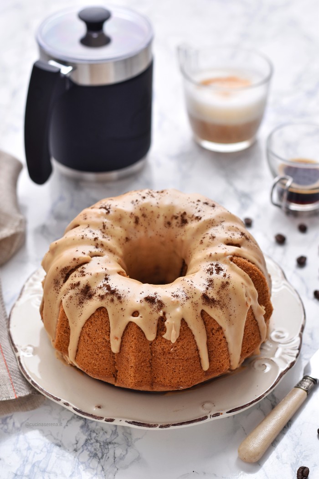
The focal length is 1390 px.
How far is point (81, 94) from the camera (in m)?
1.409
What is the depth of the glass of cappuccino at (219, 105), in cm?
151.0
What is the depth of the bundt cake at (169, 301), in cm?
122.1
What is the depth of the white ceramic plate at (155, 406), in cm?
122.7
